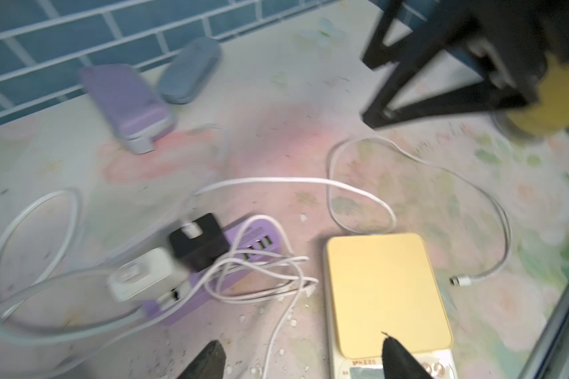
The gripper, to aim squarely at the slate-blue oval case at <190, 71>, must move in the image up.
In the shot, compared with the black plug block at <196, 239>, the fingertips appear lower.
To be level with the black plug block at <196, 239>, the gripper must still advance 114 mm.
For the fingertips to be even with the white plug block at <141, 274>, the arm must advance 82 mm.
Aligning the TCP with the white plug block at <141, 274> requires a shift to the left.
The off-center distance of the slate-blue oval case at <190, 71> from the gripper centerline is 188 mm left.
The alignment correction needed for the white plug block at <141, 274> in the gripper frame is 132 mm left and 37 mm down.
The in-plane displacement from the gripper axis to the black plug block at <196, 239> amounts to 98 mm left and 26 mm down.
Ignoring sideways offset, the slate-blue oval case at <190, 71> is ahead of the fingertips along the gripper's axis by 374 mm.
